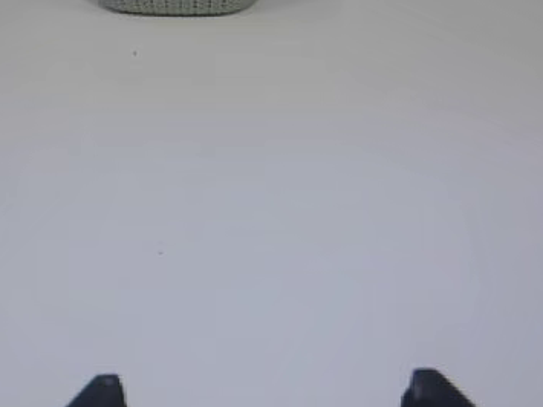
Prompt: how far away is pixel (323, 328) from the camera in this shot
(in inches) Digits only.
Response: 15

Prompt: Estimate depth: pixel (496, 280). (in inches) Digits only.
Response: 16

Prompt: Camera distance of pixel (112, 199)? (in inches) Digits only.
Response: 17

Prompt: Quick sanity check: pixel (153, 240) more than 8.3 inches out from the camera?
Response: yes

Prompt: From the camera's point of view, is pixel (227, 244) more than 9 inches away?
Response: yes

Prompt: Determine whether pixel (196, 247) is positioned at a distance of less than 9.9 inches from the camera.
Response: no

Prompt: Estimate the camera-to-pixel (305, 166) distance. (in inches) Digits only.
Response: 18

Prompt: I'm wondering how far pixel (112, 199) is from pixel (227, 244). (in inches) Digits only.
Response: 3

